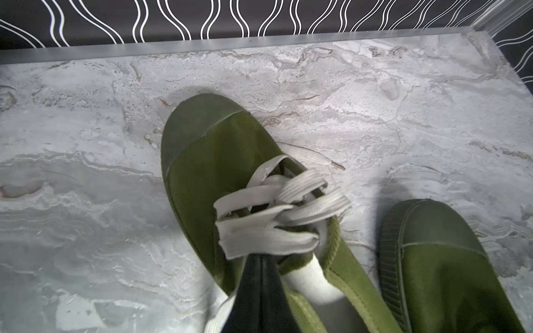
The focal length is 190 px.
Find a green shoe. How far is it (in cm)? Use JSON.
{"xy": [219, 149], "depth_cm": 14.9}
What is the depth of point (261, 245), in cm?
9.1
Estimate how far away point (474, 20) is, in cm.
37.2
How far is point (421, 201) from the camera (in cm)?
17.3
